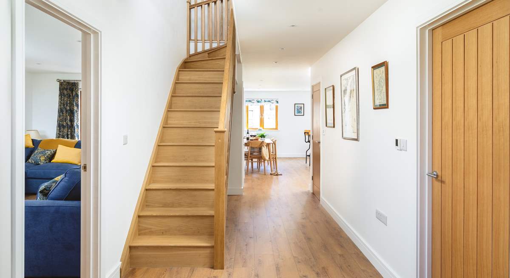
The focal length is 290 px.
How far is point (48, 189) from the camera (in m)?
2.496
